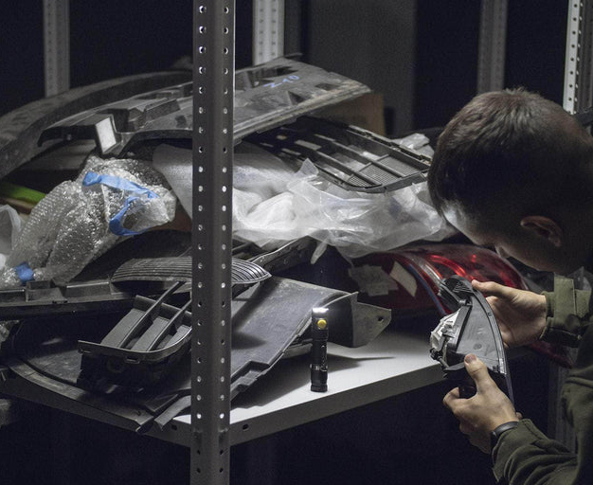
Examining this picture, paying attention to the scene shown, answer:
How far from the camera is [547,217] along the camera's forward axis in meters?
1.21

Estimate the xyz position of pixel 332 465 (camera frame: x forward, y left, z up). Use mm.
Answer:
(2337, -96, -587)

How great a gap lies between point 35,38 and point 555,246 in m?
1.83

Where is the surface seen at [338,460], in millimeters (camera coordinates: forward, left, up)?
(2344, -111, -576)

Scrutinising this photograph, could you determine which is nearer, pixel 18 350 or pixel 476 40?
pixel 18 350

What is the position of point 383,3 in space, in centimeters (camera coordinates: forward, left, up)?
(342, -33, 90)

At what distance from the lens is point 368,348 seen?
1820 mm

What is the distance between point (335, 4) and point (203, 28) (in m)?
2.14

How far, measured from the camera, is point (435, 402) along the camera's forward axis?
2.42 m

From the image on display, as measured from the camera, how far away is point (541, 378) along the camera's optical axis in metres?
2.33

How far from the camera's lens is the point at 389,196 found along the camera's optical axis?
6.08ft

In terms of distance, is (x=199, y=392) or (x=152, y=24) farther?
(x=152, y=24)

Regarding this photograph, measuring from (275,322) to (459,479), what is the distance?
3.22ft

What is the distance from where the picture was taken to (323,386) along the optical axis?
151 centimetres

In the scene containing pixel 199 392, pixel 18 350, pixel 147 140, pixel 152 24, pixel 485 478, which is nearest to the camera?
pixel 199 392

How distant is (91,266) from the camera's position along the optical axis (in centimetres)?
177

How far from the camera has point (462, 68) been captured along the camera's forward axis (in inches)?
115

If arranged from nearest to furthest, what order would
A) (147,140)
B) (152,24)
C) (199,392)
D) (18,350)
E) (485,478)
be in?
(199,392), (18,350), (147,140), (485,478), (152,24)

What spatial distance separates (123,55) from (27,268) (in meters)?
1.17

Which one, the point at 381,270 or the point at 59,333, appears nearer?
the point at 59,333

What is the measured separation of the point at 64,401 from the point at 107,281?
0.25 m

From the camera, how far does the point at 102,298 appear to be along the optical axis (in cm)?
157

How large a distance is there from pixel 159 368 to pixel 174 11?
5.60 ft
